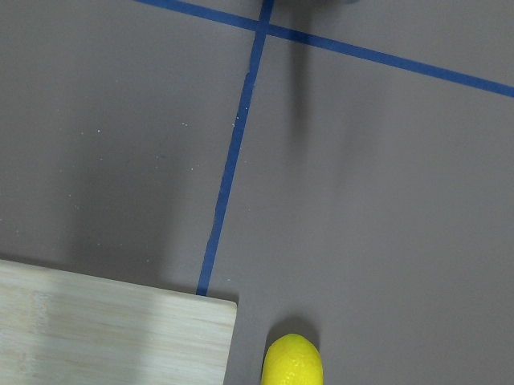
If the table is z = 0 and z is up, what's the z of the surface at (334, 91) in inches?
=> 0.0
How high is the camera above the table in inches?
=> 13.9
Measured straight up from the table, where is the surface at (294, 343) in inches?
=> 0.9
